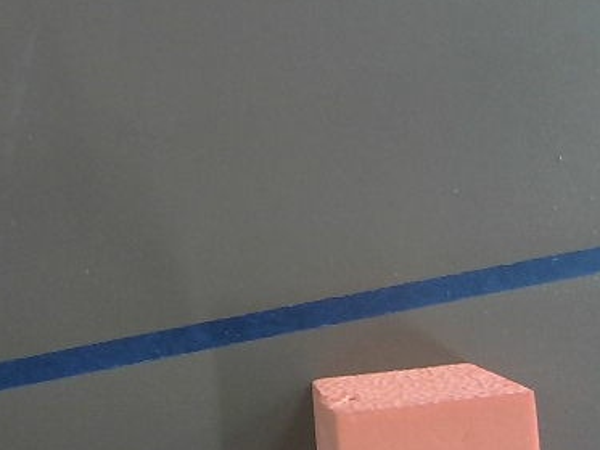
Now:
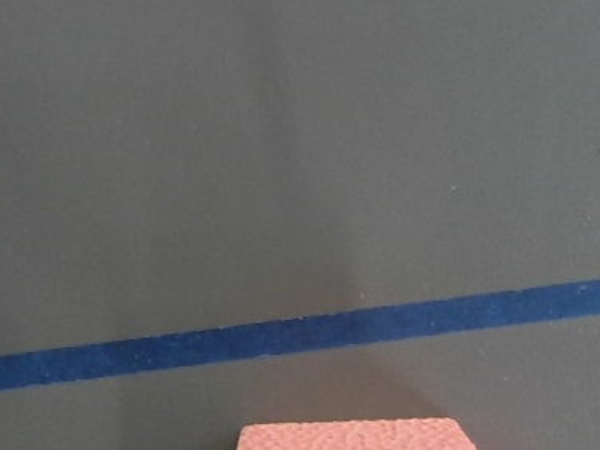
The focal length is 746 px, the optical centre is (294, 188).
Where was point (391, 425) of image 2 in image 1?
[426, 370]
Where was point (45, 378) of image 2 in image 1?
[156, 354]
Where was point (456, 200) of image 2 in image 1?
[458, 200]
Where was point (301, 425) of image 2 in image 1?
[357, 376]
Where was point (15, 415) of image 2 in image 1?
[133, 385]
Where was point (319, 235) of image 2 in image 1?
[360, 231]
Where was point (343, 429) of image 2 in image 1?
[391, 375]
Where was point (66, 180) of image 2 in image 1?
[165, 200]
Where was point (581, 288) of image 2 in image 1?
[554, 260]
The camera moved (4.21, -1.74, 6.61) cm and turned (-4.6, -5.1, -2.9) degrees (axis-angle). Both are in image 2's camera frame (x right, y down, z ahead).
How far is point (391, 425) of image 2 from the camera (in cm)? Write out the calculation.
Match in image 1: (426, 370)
Lens distortion: small
Without the rotation = (426, 370) rotated by (4.6, 5.1, 2.9) degrees = (485, 319)
Shift in y = 319 - 425 = -106 px
Pixels from centre = 319 - 188 = 131 px
Depth = (focal length · move down - pixels from centre · move ahead) / shift = (746 · (-1.74) - 131 · 6.61) / (-106) = (-1298.04 - 865.91) / (-106) = -2163.95 / (-106) = 20.4 cm
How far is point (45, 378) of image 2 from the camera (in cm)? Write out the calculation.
Match in image 1: (156, 354)
Lens distortion: small
Without the rotation = (156, 354) rotated by (4.6, 5.1, 2.9) degrees = (219, 285)
Shift in x = 219 - 45 = 174 px
Pixels from centre = 219 - 294 = -75 px
Depth = (focal length · move right - pixels from centre · move ahead) / shift = (746 · 4.21 - (-75) · 6.61) / 174 = (3140.66 - (-495.75)) / 174 = 3636.41 / 174 = 20.9 cm
